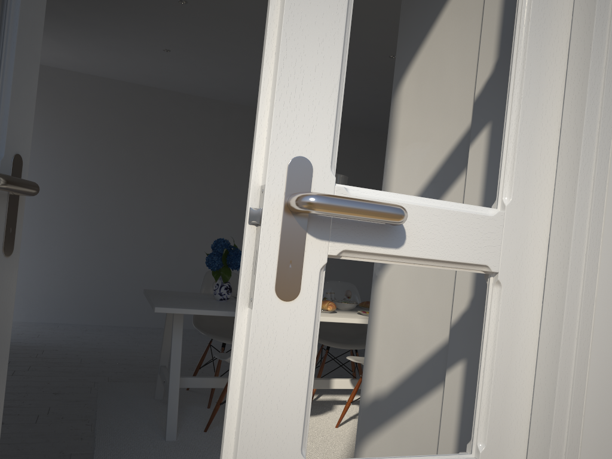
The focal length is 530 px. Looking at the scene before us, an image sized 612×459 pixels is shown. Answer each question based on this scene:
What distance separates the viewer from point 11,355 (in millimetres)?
3919

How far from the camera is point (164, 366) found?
3125 mm

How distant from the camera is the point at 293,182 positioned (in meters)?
0.79

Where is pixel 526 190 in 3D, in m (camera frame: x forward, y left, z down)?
(0.95, -0.40, -0.11)

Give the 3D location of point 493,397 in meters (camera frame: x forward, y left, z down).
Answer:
(0.94, -0.33, 0.26)

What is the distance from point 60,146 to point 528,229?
538 cm

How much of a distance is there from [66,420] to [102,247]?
309 cm

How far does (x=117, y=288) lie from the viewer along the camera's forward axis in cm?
561

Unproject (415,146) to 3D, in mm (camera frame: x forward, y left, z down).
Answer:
(1642, -340, -323)

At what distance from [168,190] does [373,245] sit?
5.21 meters

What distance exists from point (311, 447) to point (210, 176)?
3.86 m

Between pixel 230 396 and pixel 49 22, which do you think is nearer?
pixel 230 396

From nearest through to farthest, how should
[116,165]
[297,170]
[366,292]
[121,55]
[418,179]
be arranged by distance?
1. [297,170]
2. [418,179]
3. [121,55]
4. [116,165]
5. [366,292]

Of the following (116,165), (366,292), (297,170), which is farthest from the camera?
(366,292)

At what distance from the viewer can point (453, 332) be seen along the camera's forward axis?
131cm

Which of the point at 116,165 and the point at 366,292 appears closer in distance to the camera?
the point at 116,165

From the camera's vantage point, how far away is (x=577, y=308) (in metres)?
0.93

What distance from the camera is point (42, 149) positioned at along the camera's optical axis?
531 centimetres

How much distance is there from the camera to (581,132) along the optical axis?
926 mm

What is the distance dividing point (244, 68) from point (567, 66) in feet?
13.6

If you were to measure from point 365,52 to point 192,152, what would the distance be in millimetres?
2472

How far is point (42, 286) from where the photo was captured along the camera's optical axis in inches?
211

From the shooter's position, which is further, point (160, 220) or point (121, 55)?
point (160, 220)
